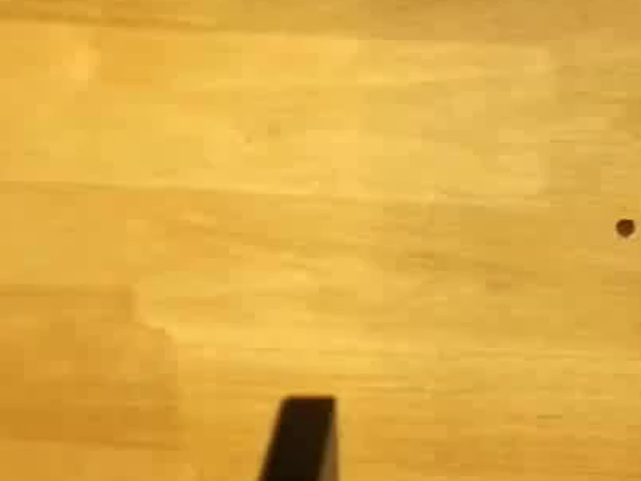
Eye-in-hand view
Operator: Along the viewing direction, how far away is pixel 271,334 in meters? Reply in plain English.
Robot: From the viewpoint of this photo, pixel 271,334 is 0.607 metres away.
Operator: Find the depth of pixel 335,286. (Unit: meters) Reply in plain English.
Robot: The depth of pixel 335,286 is 0.589 metres.
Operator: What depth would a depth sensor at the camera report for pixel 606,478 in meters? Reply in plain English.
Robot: The distance from the camera to pixel 606,478 is 0.611 metres.
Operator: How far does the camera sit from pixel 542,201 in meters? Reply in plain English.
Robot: The distance from the camera to pixel 542,201 is 0.552 metres.
